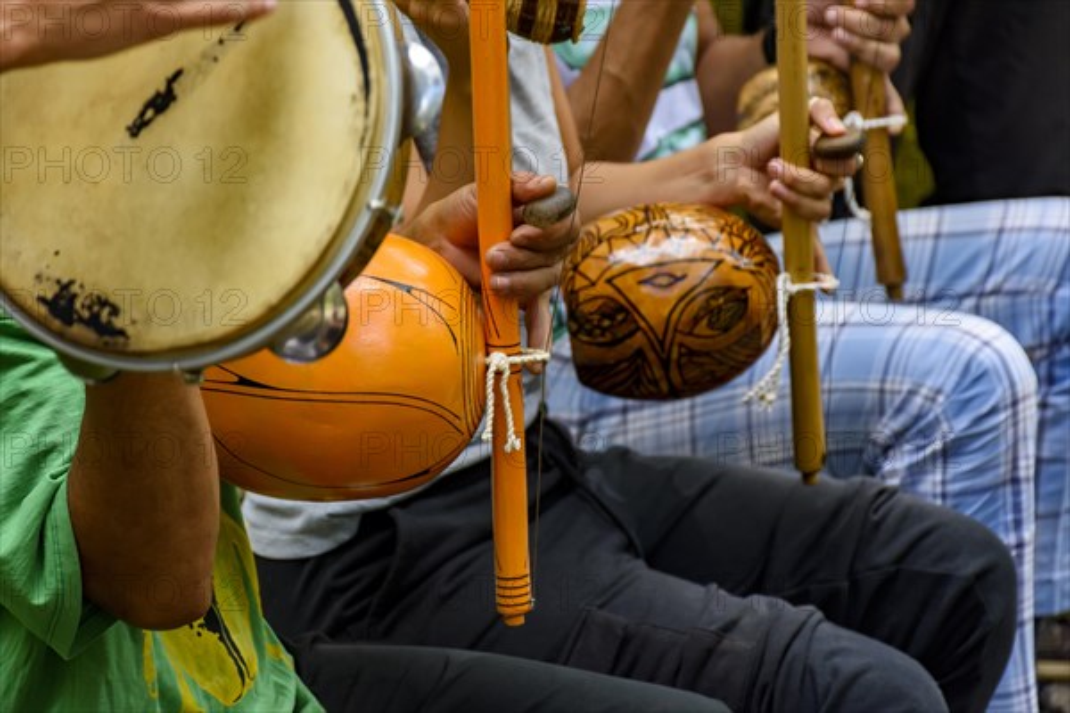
Input: Set the gripper width for the wooden stick located at [880, 179]: how wide is it? Answer in meters. Reply in plain English.
Output: The true width of the wooden stick located at [880, 179] is 0.03 m.
Input: Work out how far the wooden stick located at [880, 179] is from the camera's viewpoint. Answer in meters. Reply in plain English.
Output: The depth of the wooden stick located at [880, 179] is 2.09 m.
Input: How far do you reckon the knotted string located at [783, 334] is from the wooden stick located at [880, 179]? Answer in meters. Reply in plain English.
Output: The distance separating the knotted string located at [783, 334] and the wooden stick located at [880, 179] is roughly 0.38 m.
